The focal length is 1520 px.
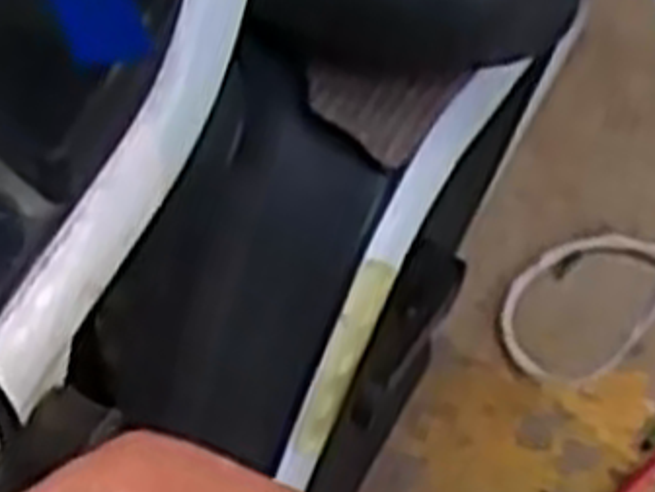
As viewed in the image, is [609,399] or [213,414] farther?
[609,399]

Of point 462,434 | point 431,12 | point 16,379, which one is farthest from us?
point 462,434

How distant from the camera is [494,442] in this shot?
92.7cm

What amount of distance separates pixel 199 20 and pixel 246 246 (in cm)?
16.7

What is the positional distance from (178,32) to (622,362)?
23.57 inches

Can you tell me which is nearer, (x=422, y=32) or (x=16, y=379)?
(x=16, y=379)

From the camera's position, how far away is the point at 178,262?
55.6 centimetres

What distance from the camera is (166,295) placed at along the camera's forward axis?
1.818 ft

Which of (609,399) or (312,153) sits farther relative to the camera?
(609,399)

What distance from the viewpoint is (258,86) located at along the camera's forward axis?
56.6 cm

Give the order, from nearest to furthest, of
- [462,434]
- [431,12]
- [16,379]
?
[16,379]
[431,12]
[462,434]

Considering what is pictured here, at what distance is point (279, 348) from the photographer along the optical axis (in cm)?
56.8

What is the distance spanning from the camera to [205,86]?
41.4cm

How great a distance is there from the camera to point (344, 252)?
574mm

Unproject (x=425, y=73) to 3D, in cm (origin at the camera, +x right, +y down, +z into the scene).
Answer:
(3.6, -6.3, 56.3)

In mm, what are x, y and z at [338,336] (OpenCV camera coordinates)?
(4, 34, 577)

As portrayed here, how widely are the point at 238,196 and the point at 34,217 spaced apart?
7.69 inches

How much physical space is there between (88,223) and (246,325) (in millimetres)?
186

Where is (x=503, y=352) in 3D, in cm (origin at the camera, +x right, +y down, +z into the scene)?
(11.1, 6.7, 95.0)

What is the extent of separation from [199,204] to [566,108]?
52.6 centimetres

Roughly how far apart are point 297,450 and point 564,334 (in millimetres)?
411

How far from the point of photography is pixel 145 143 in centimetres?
40.0

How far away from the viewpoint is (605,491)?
92.0 cm
